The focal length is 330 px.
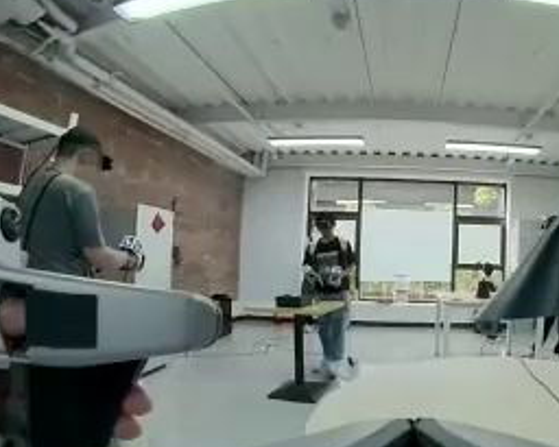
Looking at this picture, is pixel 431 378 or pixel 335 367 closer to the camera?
pixel 431 378

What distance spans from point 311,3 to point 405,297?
3103 mm

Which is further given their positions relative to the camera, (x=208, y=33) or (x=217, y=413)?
(x=208, y=33)

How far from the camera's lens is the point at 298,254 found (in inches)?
163.96

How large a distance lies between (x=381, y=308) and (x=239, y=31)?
312.9 centimetres

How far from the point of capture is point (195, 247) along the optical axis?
407.7 cm

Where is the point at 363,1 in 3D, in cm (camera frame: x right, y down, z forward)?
(39.2, -132.3, 176.5)

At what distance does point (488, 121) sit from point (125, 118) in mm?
3319

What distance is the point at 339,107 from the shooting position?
3.088 metres

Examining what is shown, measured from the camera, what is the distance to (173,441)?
1.646 meters

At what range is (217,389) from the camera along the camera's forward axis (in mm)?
2330

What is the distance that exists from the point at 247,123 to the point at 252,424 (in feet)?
9.097

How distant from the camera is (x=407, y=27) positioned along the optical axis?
1881mm

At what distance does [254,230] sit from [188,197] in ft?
2.976

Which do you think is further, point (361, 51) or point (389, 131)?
point (389, 131)

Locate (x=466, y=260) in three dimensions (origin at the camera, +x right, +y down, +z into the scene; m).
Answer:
(2.110, 0.409, 3.365)

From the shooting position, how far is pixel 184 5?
5.220ft

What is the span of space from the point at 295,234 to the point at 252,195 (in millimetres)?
799

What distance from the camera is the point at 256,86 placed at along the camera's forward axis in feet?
10.056

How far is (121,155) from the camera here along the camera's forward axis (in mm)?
3151

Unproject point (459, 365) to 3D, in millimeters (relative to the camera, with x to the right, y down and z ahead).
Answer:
(485, 408, 782)

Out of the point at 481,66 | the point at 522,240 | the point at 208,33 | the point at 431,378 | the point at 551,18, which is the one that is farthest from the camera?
the point at 522,240

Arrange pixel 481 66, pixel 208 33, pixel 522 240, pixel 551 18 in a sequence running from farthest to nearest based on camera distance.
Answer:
pixel 522 240
pixel 208 33
pixel 481 66
pixel 551 18
